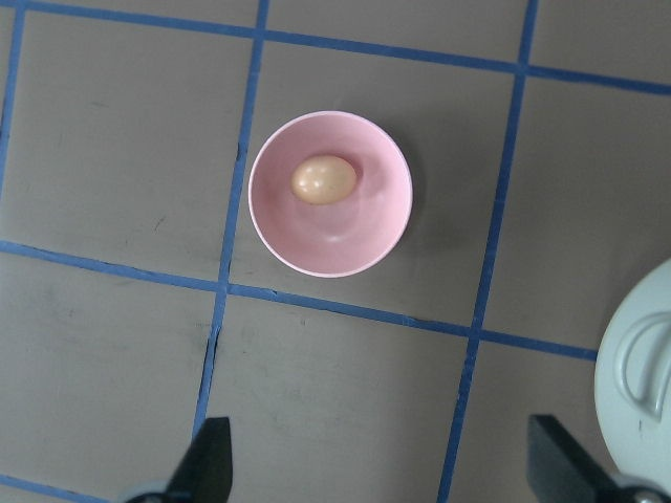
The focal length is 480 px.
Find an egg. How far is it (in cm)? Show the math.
Pixel: (325, 178)
Edge pixels: (291, 179), (355, 179)
Size in pixels = 355 - 291 = 64 px
True size ≈ 5.6 cm
Distance = focal length × true size / size in pixels = 480 × 5.6 / 64 = 42.0 cm
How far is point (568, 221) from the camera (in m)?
0.433
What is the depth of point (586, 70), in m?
0.426
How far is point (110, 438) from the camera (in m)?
0.481
